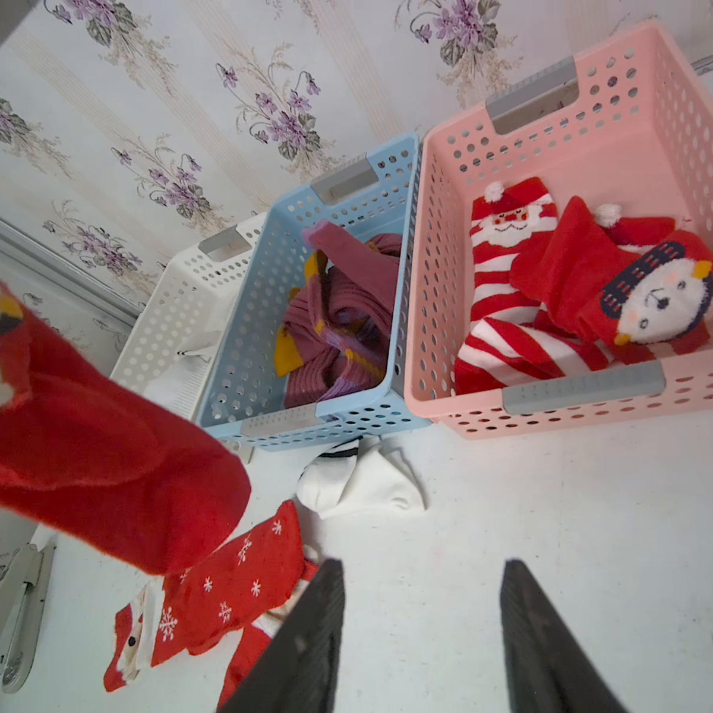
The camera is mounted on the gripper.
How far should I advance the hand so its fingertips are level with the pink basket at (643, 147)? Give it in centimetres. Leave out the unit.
34.7
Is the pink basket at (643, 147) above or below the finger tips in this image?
above
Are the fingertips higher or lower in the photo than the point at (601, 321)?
lower
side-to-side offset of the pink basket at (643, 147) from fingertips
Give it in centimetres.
right 20.7
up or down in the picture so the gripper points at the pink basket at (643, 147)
up
